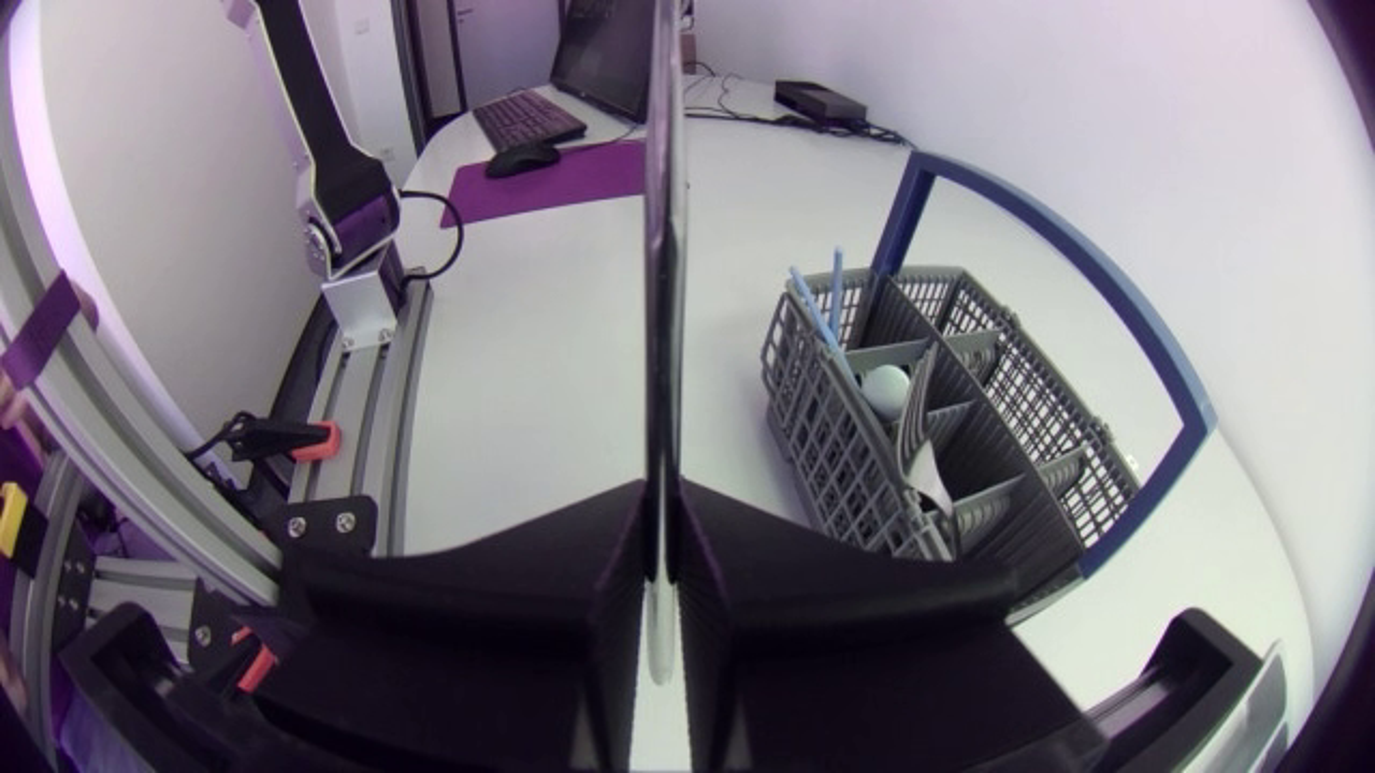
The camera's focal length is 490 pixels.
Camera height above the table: 28.0 cm
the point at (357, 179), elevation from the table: 16.9 cm
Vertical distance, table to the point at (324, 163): 19.2 cm
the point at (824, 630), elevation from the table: 23.3 cm
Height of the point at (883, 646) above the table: 22.8 cm
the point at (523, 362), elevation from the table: 0.0 cm
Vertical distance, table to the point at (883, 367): 9.6 cm
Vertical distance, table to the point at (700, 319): 0.0 cm
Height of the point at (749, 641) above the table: 23.2 cm
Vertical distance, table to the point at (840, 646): 22.9 cm
